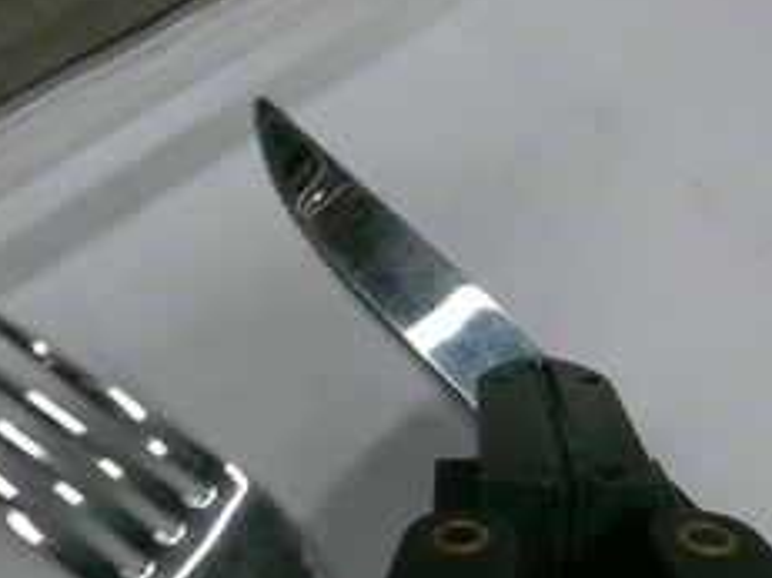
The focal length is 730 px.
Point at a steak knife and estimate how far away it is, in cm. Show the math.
Position in the image: (392, 275)
Opposite edges: (344, 282), (402, 222)
Span in pixels = √((402 - 344)² + (282 - 222)²) = 83 px
Physical span ≈ 1.4 cm
Distance from the camera = focal length · physical span / span in pixels = 730 · 1.4 / 83 = 12.3 cm
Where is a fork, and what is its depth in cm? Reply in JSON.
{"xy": [101, 459], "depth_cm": 11.0}
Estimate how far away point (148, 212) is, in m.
0.128
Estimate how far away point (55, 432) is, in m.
0.111
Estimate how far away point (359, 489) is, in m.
0.113
